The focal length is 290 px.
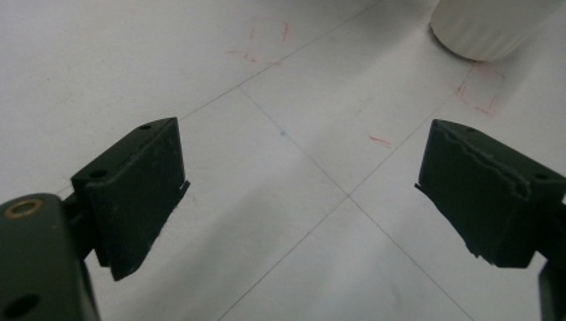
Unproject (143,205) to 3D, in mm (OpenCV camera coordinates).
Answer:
(-36, 12, 75)

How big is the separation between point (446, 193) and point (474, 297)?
83 millimetres

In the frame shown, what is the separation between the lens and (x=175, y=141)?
91 millimetres

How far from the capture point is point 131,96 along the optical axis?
0.162 m

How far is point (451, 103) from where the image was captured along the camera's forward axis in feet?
0.621

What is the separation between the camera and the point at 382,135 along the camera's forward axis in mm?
171

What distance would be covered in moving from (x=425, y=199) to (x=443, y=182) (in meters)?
0.075

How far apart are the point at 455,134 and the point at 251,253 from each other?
0.094 meters

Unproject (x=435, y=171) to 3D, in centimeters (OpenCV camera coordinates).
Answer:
(4.8, 0.4, 8.9)

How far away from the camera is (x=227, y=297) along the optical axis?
0.395 feet

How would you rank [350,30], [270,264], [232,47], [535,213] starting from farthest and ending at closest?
[350,30], [232,47], [270,264], [535,213]

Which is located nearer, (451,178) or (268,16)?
(451,178)

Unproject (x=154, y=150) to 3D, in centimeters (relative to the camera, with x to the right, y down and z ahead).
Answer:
(-3.5, -0.3, 7.9)

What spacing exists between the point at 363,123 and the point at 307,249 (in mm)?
83

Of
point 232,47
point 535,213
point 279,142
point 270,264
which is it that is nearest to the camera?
point 535,213

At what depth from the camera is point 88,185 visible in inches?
2.45

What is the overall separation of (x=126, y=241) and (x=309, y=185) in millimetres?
96

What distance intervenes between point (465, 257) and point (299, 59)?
0.148 metres

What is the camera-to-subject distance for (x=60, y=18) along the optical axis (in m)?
0.184

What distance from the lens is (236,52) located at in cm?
18.8

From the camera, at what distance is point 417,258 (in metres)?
0.138

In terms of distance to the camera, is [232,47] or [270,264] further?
[232,47]

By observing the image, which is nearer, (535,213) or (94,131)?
(535,213)
